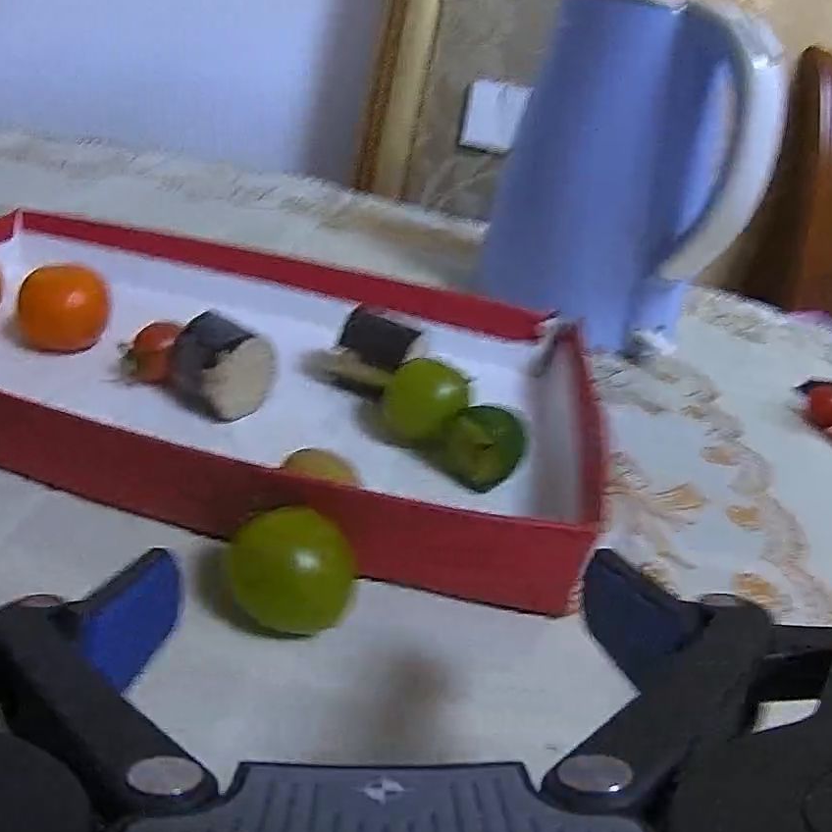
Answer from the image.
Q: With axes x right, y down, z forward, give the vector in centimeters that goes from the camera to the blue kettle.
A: 14.6, -12.2, 41.9
